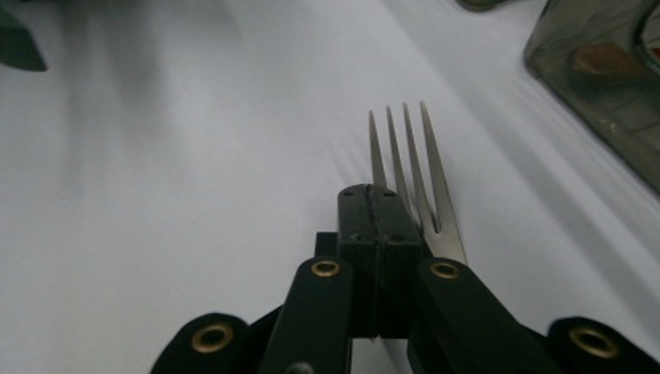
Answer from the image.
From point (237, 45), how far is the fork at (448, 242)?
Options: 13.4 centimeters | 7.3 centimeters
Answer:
13.4 centimeters
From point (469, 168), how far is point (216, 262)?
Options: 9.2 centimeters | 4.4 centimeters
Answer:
9.2 centimeters
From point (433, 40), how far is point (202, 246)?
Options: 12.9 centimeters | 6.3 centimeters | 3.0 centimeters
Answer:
12.9 centimeters
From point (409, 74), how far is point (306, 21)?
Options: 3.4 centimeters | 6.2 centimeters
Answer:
6.2 centimeters
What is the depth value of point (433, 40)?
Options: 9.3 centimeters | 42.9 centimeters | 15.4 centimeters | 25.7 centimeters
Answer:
15.4 centimeters
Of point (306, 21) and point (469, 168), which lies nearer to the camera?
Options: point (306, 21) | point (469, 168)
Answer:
point (469, 168)
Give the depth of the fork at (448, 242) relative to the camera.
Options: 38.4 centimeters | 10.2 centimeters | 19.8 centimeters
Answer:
10.2 centimeters
